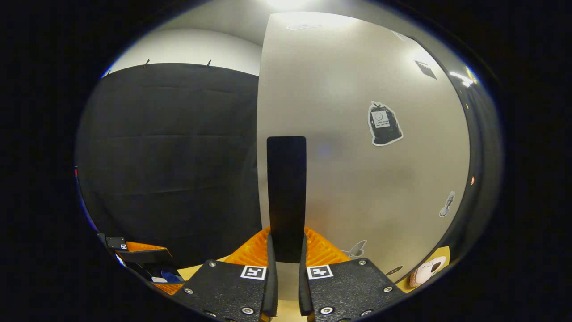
If I'm looking through this camera, how far away is pixel <198, 142> (inches)? Leave out the unit.
17.6
Which is nearest the camera out of pixel <277, 78> and pixel <279, 173>?
pixel <279, 173>
How far back from the lens is pixel <295, 173> (inches)? Leave out the unit.
4.2
Has pixel <334, 147> got more than 2.1 inches of space between it and the camera? Write 1 for yes and 0 for no.
1
